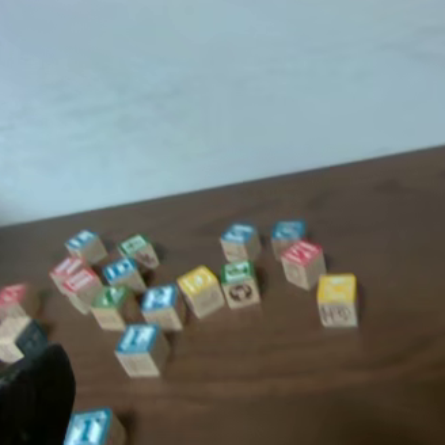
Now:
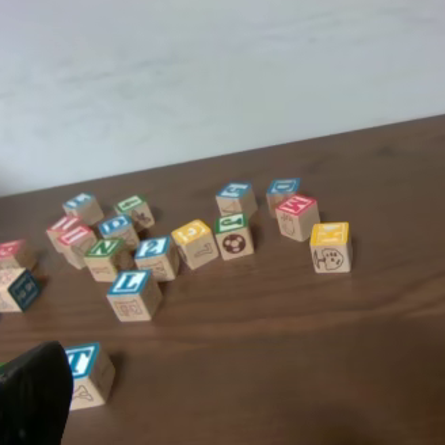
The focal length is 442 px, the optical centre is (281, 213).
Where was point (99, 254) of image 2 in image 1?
[106, 304]
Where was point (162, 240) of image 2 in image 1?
[168, 289]
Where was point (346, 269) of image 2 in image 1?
[353, 323]
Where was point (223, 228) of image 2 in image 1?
[229, 278]
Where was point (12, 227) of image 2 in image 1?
[14, 262]
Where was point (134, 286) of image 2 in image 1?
[143, 344]
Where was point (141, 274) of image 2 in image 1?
[149, 330]
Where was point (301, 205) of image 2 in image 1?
[307, 254]
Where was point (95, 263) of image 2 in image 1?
[102, 313]
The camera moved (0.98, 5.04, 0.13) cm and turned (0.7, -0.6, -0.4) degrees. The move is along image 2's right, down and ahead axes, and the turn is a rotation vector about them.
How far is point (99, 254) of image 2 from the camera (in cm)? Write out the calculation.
Same point in image 1: (106, 304)
Lens distortion: small
Without the rotation = (106, 304) rotated by (-0.7, 0.6, 0.4) degrees = (110, 308)
Parallax in y = 308 - 254 = 54 px
Pixels from centre = 308 - 213 = 95 px
Depth = (focal length * move down - pixels from centre * move ahead) / parallax = (442 * 5.04 - 95 * 0.13) / 54 = (2227.68 - 12.35) / 54 = 2215.33 / 54 = 41.0 cm
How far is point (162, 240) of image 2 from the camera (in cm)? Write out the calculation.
Same point in image 1: (168, 289)
Lens distortion: small
Without the rotation = (168, 289) rotated by (-0.7, 0.6, 0.4) degrees = (172, 294)
Parallax in y = 294 - 240 = 54 px
Pixels from centre = 294 - 213 = 81 px
Depth = (focal length * move down - pixels from centre * move ahead) / parallax = (442 * 5.04 - 81 * 0.13) / 54 = (2227.68 - 10.53) / 54 = 2217.15 / 54 = 41.1 cm
